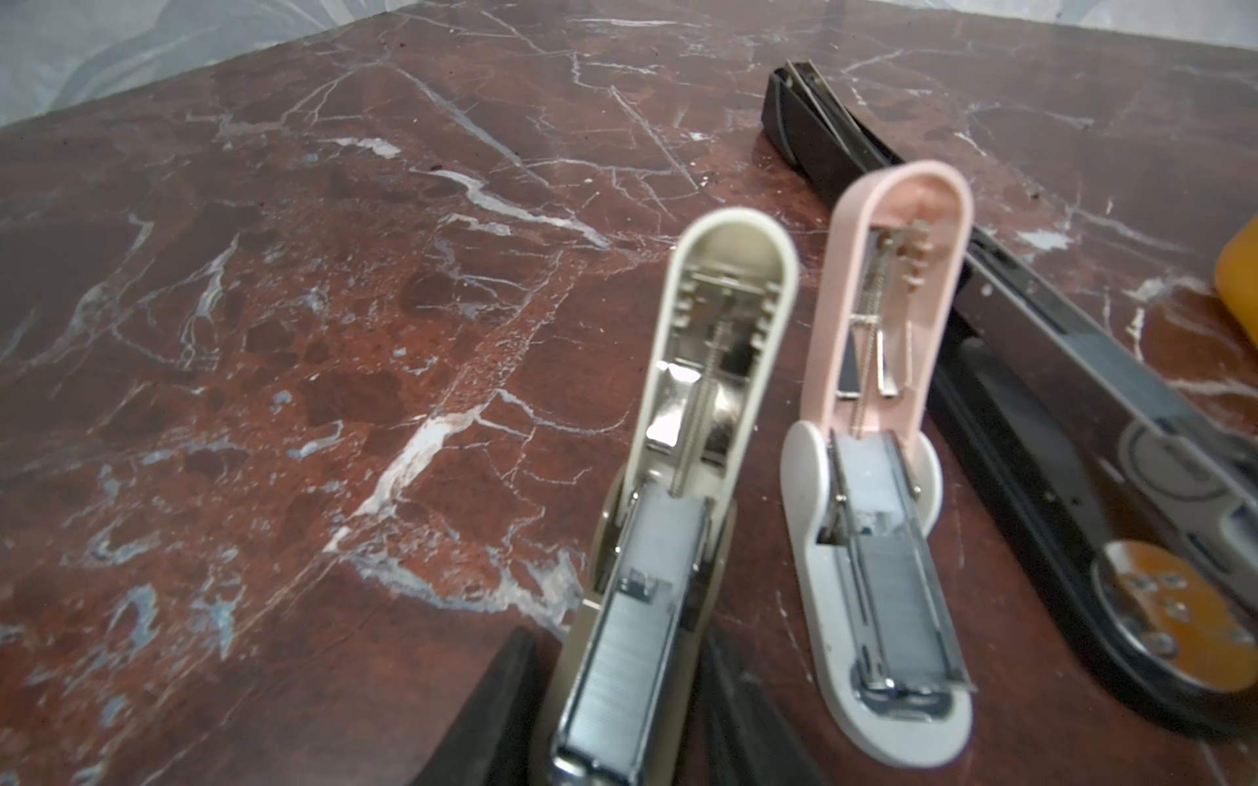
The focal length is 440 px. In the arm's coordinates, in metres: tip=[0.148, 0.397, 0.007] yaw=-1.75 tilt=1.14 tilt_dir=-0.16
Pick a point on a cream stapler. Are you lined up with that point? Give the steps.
Cream stapler: pixel (862, 479)
Where the gripper would land if it went straight down: (608, 656)
Offset right in the image ~ 0.060 m
Offset up in the image ~ 0.031 m
Image right, in the arm's axes = (cos(yaw), sin(yaw)) = (cos(-1.75), sin(-1.75)) = (-0.178, -0.984)
Image up, in the arm's axes = (-sin(yaw), cos(yaw)) = (0.984, -0.178)
Move = offset right * image right + offset up * image up = 0.060 * (-0.178, -0.984) + 0.031 * (0.984, -0.178) = (0.020, -0.065) m
New position = tip + move = (0.148, 0.397) + (0.020, -0.065) = (0.168, 0.332) m
Length of the move = sqrt(0.020**2 + (-0.065)**2) = 0.068 m
Lined up (within 0.02 m)? 0.068 >= 0.02, so no
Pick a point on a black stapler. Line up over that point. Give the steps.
Black stapler: pixel (1024, 358)
Where the gripper would land if it went straight down: (608, 656)
Offset right in the image ~ 0.114 m
Offset up in the image ~ 0.062 m
Image right, in the arm's axes = (cos(yaw), sin(yaw)) = (cos(-1.75), sin(-1.75)) = (-0.178, -0.984)
Image up, in the arm's axes = (-sin(yaw), cos(yaw)) = (0.984, -0.178)
Move = offset right * image right + offset up * image up = 0.114 * (-0.178, -0.984) + 0.062 * (0.984, -0.178) = (0.041, -0.123) m
New position = tip + move = (0.148, 0.397) + (0.041, -0.123) = (0.189, 0.274) m
Length of the move = sqrt(0.041**2 + (-0.123)**2) = 0.130 m
Lined up before the move (within 0.02 m)? 0.130 >= 0.02, so no
